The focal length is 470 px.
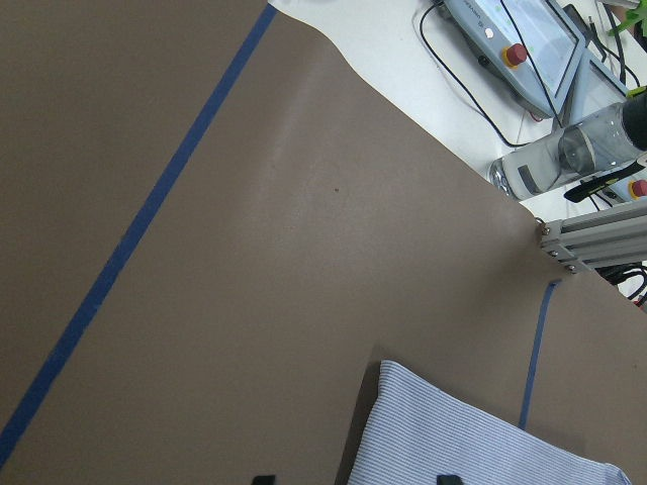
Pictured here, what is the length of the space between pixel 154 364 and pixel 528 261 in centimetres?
39.8

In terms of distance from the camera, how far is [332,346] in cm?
37.0

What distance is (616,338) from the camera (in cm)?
57.4

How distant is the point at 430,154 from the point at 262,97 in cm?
18.0

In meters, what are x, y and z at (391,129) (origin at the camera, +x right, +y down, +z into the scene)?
(0.064, -0.109, 0.446)

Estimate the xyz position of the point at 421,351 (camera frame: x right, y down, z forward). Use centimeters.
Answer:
(8.6, 9.3, 41.5)

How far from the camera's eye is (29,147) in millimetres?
288

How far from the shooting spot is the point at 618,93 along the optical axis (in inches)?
33.44

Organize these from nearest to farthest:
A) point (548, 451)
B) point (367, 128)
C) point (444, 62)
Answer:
1. point (367, 128)
2. point (548, 451)
3. point (444, 62)

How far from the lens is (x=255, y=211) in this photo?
0.357m

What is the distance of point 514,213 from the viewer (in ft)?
1.688

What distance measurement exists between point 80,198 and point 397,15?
50.8cm

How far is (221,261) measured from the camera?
1.104 feet

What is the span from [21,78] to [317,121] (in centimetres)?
21.4

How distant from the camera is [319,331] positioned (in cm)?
36.7

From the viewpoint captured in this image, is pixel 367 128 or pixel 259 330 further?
pixel 367 128

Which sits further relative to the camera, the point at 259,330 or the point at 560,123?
the point at 560,123

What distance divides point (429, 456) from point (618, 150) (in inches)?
15.53

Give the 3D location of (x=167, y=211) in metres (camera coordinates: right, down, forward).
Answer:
(-0.108, -0.023, 0.323)

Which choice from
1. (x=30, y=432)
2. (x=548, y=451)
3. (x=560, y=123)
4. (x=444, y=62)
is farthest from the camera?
(x=560, y=123)

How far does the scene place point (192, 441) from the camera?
0.304m

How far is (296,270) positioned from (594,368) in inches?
15.59
